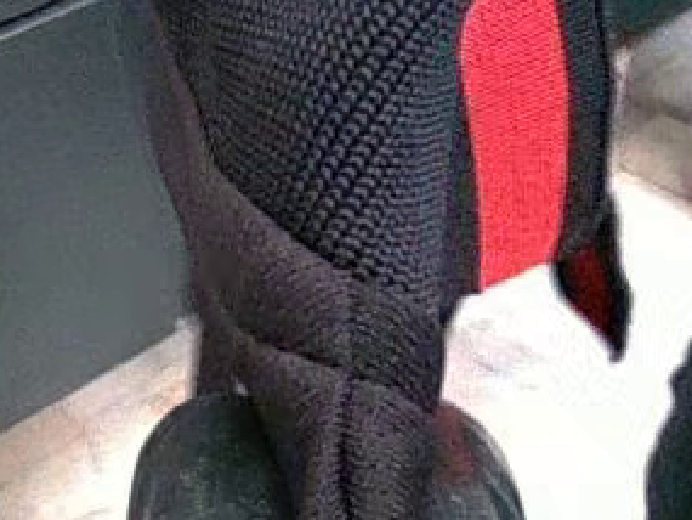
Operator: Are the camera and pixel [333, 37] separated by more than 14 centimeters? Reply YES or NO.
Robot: NO
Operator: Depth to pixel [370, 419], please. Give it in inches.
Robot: 2.7 inches
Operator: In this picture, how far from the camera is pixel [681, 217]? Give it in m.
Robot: 1.261 meters
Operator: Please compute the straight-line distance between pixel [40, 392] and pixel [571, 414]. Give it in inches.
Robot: 21.7 inches
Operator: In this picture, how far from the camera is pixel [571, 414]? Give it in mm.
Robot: 1030 millimeters
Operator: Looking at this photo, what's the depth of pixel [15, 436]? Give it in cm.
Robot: 99.9 centimeters
